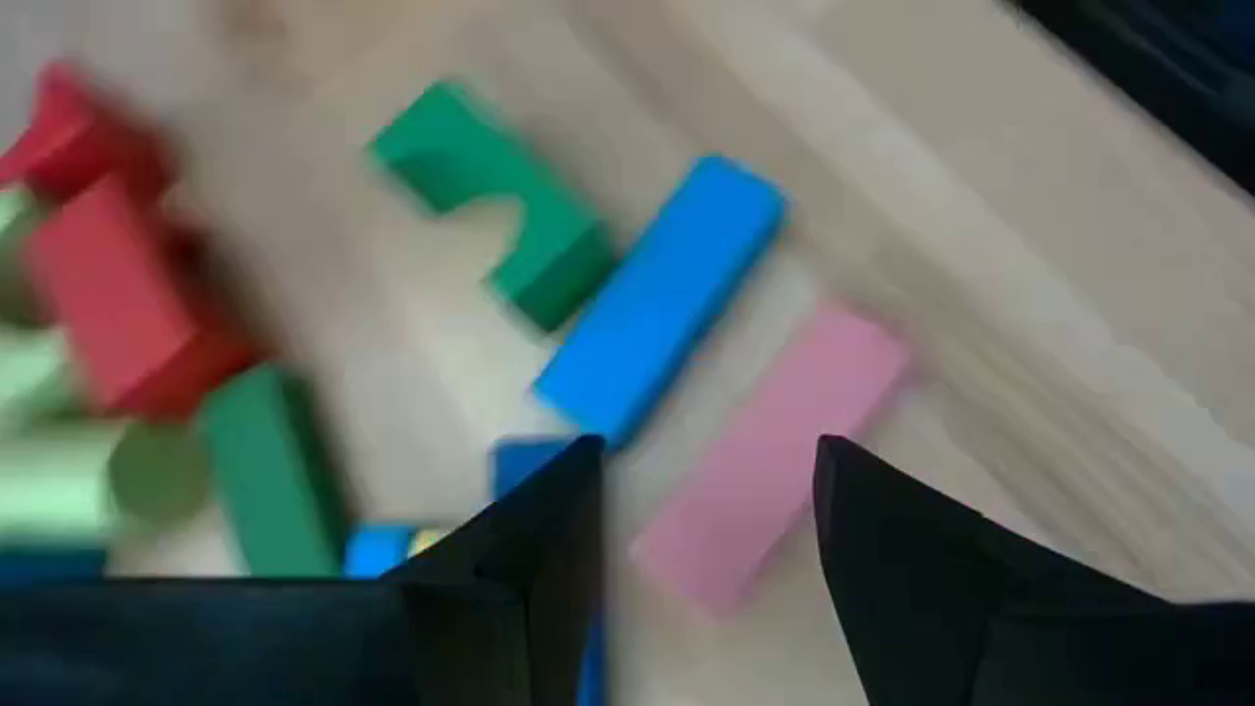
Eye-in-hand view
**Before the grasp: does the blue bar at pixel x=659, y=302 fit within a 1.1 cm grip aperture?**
No.

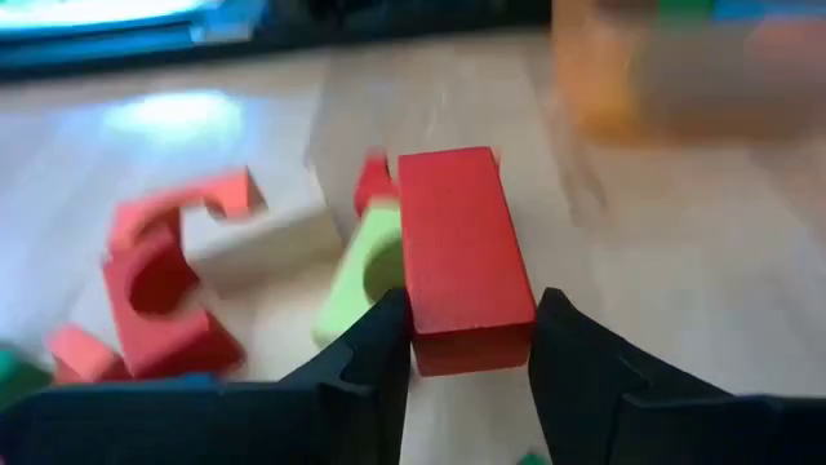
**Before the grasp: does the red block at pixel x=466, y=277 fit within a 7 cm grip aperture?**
Yes.

